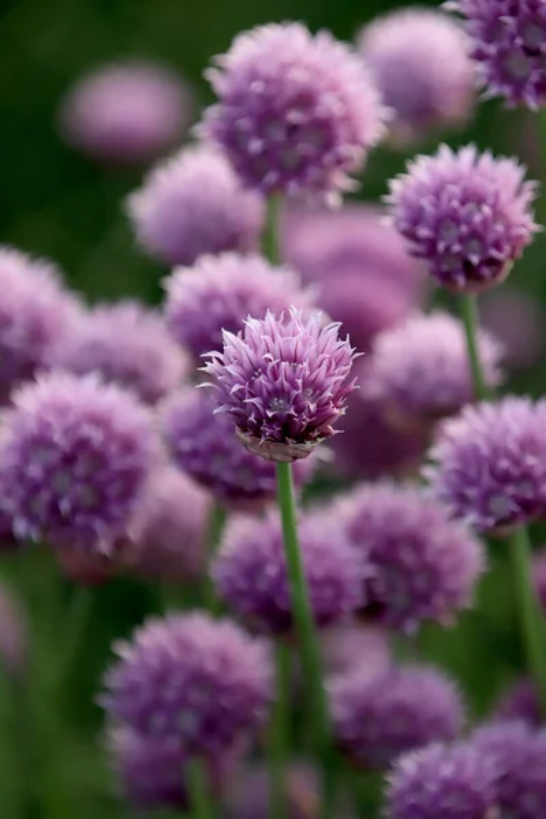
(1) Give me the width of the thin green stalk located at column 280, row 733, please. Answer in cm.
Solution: 0.4 centimeters.
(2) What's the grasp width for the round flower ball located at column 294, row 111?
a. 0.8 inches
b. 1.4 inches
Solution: b
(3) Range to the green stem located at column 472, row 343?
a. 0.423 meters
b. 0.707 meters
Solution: a
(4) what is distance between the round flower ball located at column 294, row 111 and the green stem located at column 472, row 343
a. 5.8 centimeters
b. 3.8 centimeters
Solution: a
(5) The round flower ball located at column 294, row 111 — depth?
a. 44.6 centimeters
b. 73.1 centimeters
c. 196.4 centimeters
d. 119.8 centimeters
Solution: a
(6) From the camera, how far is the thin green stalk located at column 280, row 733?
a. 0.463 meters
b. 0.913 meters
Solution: a
